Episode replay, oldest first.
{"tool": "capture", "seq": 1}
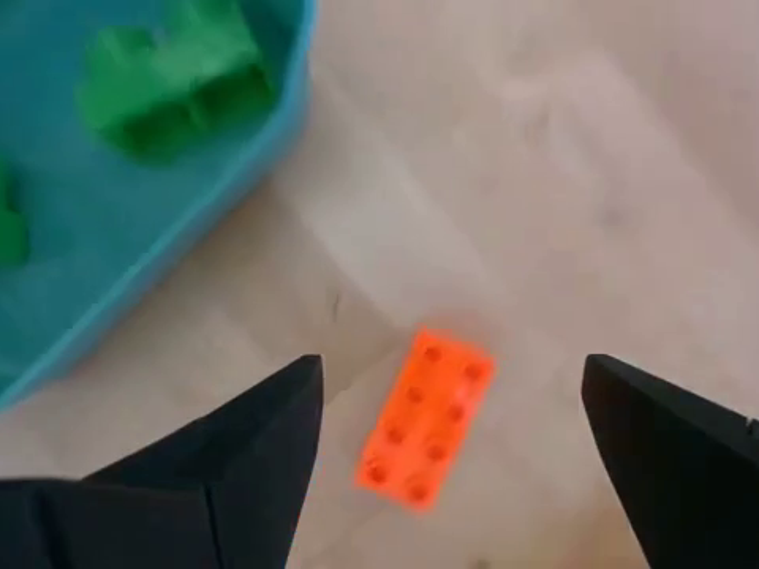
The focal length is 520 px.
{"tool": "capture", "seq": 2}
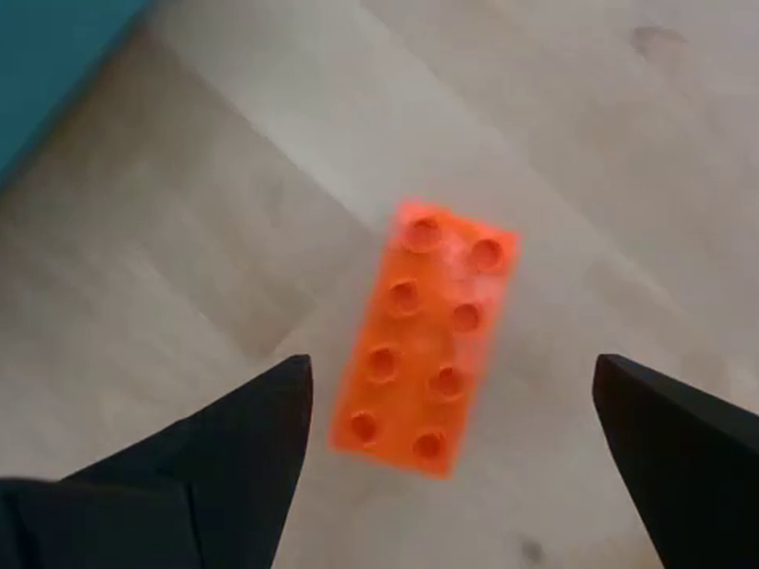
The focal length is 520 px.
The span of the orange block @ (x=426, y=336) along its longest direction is 0.063 m.
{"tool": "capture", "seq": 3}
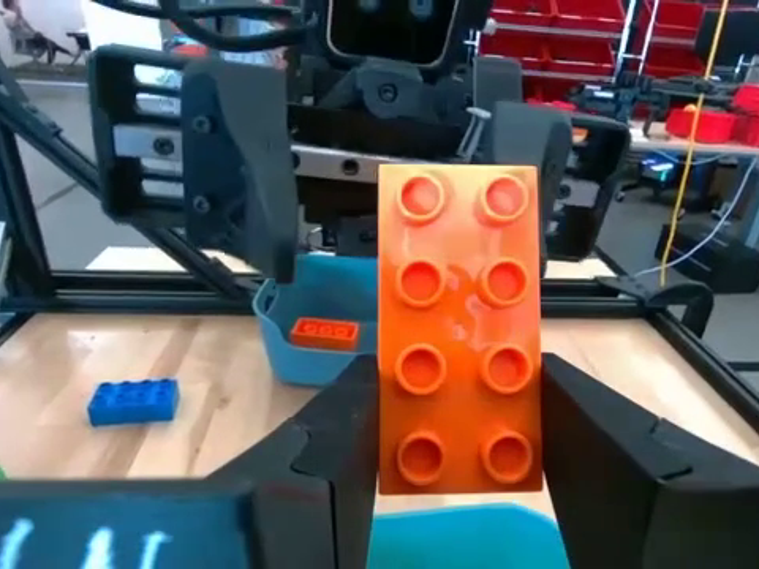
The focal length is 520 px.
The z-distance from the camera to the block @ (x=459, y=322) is 0.100 m.
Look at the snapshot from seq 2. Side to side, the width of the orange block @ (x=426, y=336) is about 0.031 m.
